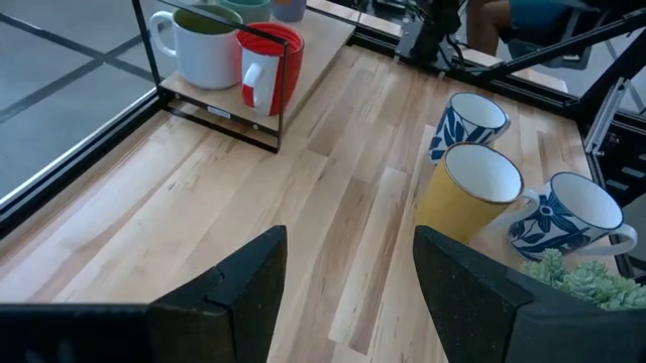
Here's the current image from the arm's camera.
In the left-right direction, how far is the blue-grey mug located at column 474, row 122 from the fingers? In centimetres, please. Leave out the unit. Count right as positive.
21
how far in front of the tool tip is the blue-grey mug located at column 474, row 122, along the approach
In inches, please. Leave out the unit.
15
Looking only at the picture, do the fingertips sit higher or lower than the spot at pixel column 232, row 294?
higher
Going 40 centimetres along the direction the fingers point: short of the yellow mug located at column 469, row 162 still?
nope
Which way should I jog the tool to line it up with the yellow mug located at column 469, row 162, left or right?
right
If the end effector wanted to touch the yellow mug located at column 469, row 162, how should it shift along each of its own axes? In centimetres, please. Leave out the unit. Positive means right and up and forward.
[17, -6, 29]
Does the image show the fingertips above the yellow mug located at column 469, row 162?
nope
